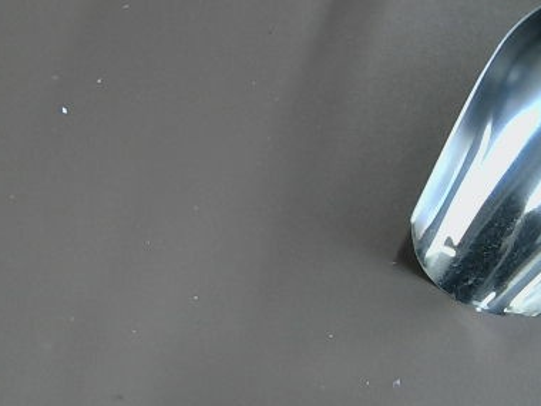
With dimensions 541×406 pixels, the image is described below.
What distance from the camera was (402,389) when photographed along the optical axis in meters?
0.291

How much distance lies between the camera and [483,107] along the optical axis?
0.931 feet

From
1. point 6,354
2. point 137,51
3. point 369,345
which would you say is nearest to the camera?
point 369,345

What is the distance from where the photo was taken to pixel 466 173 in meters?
0.286

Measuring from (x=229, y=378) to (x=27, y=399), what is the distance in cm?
9.8

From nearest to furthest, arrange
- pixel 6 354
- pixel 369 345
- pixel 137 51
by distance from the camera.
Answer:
pixel 369 345, pixel 6 354, pixel 137 51

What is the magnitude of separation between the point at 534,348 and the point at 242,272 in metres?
0.136

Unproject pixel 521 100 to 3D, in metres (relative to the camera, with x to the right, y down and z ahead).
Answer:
(0.109, -0.044, 0.285)

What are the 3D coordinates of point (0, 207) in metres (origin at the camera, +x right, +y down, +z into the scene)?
(-0.136, 0.002, 0.334)

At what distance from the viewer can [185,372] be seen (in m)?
0.305

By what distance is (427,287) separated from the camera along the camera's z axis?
0.981ft

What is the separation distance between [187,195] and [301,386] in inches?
4.19

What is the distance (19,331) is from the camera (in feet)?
1.046

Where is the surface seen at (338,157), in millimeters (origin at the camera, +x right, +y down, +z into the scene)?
(33, -22, 318)

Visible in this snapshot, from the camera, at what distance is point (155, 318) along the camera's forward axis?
312mm

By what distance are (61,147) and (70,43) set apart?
56 millimetres

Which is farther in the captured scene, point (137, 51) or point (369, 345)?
point (137, 51)

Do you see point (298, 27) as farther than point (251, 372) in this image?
Yes

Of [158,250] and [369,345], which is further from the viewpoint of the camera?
[158,250]

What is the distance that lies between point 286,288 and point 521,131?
0.412 ft

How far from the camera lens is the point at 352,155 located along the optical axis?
317 mm

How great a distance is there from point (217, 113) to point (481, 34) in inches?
5.29

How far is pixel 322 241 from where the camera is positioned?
0.310m
